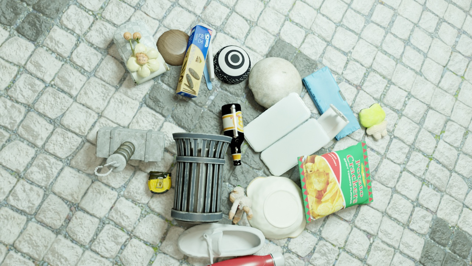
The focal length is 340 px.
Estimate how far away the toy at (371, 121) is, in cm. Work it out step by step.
Edge pixels: (363, 108), (381, 138)
True size ≈ 11.3 cm
Size in pixels = sqrt((381 - 363)^2 + (138 - 108)^2) = 35 px
Depth = focal length * true size / size in pixels = 340 * 11.3 / 35 = 109.8 cm
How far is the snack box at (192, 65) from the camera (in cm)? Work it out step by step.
Edge pixels: (202, 26), (185, 96)
True size ≈ 21.4 cm
Size in pixels = sqrt((202 - 185)^2 + (96 - 26)^2) = 72 px
Depth = focal length * true size / size in pixels = 340 * 21.4 / 72 = 101.1 cm
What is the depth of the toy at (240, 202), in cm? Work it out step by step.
Edge pixels: (234, 187), (237, 223)
True size ≈ 10.3 cm
Size in pixels = sqrt((237 - 234)^2 + (223 - 187)^2) = 36 px
Depth = focal length * true size / size in pixels = 340 * 10.3 / 36 = 97.3 cm
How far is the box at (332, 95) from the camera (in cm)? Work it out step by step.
Edge pixels: (314, 72), (348, 134)
True size ≈ 22.9 cm
Size in pixels = sqrt((348 - 314)^2 + (134 - 72)^2) = 71 px
Depth = focal length * true size / size in pixels = 340 * 22.9 / 71 = 109.7 cm
